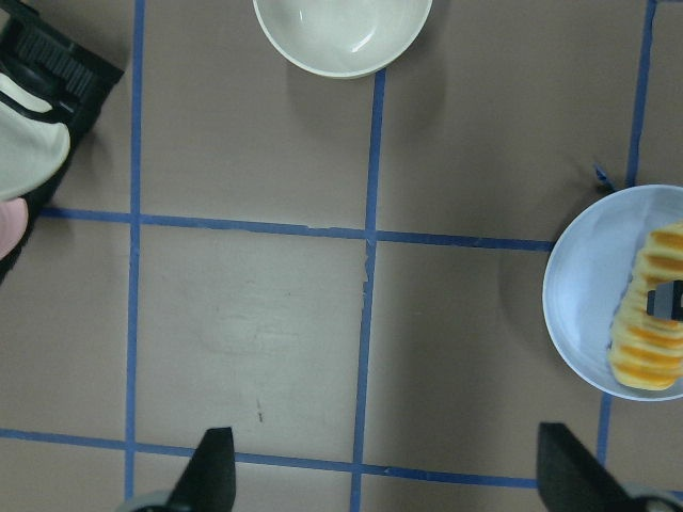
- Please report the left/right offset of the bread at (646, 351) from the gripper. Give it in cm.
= 25.2 to the right
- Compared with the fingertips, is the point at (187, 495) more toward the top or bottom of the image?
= bottom
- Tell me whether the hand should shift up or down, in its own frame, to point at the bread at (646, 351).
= down
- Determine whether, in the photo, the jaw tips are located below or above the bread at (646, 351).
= below
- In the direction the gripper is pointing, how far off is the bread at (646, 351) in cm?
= 27.4
